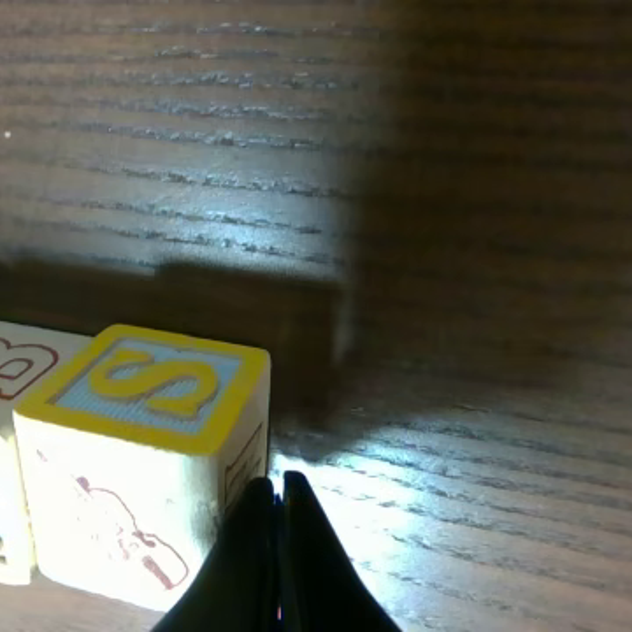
The yellow-faced block @ (x=144, y=420) is roughly 1.3 in across.
The yellow-faced block @ (x=144, y=420) is at a depth of 3.1 in.
